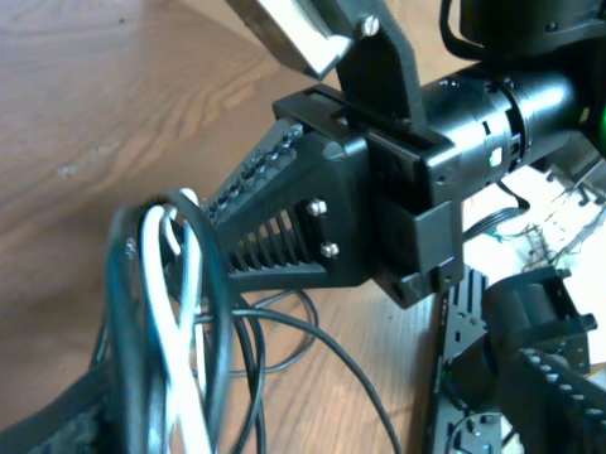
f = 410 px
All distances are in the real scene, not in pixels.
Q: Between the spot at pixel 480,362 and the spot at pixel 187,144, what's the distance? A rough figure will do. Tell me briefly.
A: Around 0.42 m.
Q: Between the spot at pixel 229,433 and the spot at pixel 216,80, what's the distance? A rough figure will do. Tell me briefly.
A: Around 0.55 m.
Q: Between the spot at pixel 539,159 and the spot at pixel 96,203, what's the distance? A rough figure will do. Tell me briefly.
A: Around 0.40 m.
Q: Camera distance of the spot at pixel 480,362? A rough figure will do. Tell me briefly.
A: Close to 0.35 m.
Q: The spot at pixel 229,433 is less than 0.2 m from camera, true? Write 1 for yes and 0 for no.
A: 0
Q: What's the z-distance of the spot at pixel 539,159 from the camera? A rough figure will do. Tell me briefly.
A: Around 0.18 m.
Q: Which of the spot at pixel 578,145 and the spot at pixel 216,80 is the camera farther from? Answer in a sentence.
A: The farther one is the spot at pixel 216,80.
